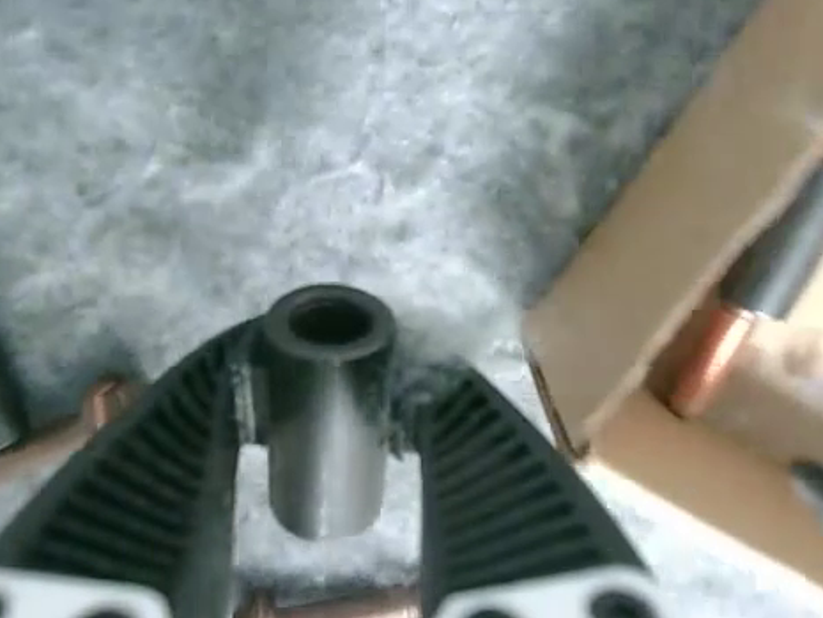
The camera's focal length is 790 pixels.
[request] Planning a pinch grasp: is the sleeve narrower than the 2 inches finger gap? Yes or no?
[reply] yes
